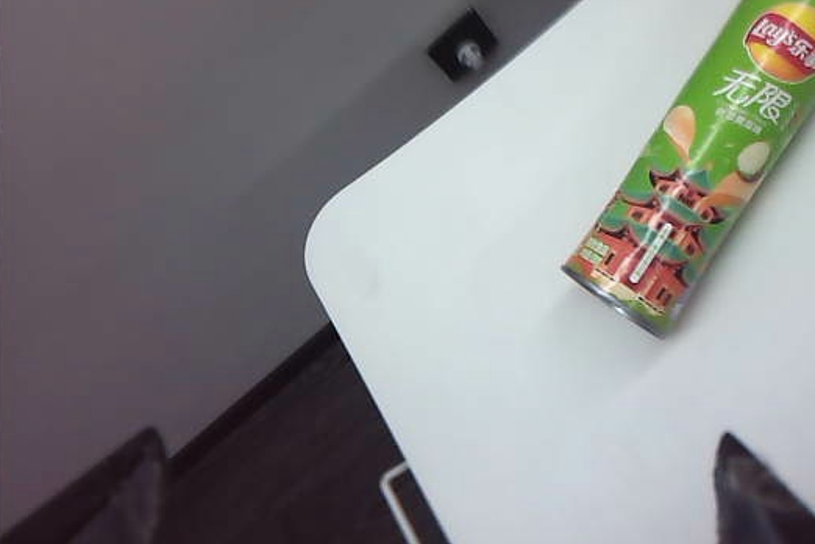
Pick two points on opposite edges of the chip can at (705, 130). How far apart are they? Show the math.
Actual size ≈ 6.1 cm
Edges: (671, 107), (769, 172)
Size in the image = √((769 − 671)² + (172 − 107)²) = 118 px
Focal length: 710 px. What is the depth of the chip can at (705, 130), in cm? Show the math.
Depth = focal length × actual size ÷ size in the image = 710 × 6.1 ÷ 118 = 36.7 cm
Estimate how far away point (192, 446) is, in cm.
132.6
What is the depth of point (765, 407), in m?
0.37
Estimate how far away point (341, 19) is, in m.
0.85
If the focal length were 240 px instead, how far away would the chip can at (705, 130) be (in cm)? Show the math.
Depth = focal length × actual size ÷ size in the image = 240 × 6.1 ÷ 118 = 12.4 cm
